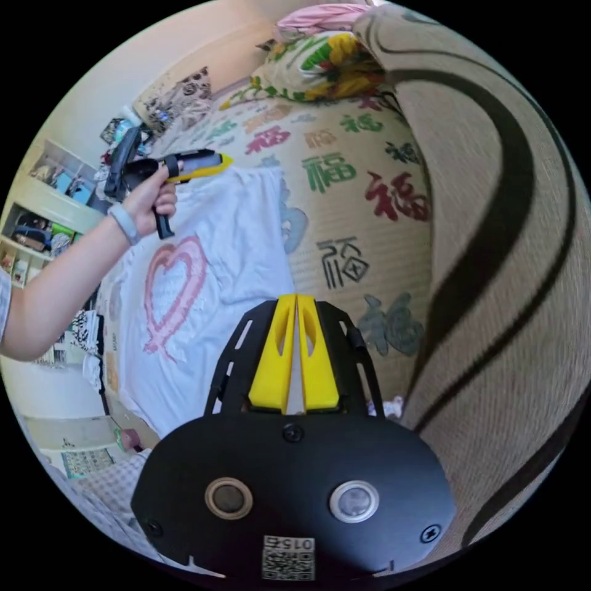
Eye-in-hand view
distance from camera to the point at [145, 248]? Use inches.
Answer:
Its depth is about 14.9 inches.
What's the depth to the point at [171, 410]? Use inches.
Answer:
10.2 inches or so.
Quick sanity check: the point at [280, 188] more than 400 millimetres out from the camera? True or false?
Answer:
False
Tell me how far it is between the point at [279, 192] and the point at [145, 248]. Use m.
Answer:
Approximately 0.428 metres.
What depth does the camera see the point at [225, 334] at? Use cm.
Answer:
The camera is 24.8 centimetres from the point at [225, 334].
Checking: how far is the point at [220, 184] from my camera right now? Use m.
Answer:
0.317 metres from the camera.
